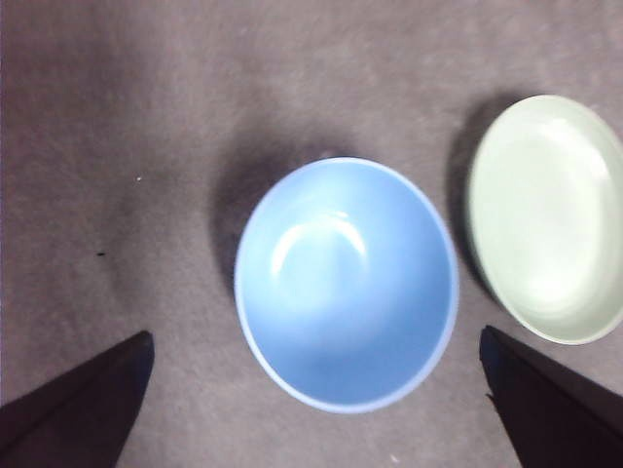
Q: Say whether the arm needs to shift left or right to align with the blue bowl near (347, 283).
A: Right.
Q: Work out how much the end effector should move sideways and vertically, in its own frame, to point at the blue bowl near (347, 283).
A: 1.8 centimeters to the right; 6.2 centimeters down.
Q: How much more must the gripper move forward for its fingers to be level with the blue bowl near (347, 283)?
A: 15.8 centimeters.
